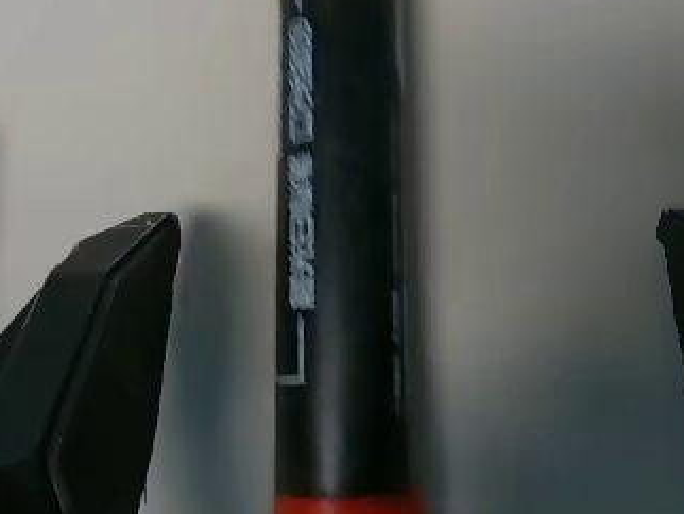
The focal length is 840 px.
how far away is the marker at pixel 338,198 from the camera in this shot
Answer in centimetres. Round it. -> 11 centimetres.
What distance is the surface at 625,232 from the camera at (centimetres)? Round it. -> 12 centimetres.
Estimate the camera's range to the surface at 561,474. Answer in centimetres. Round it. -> 12 centimetres.
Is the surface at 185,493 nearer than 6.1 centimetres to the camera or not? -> No.
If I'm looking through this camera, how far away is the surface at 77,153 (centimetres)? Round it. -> 13 centimetres.
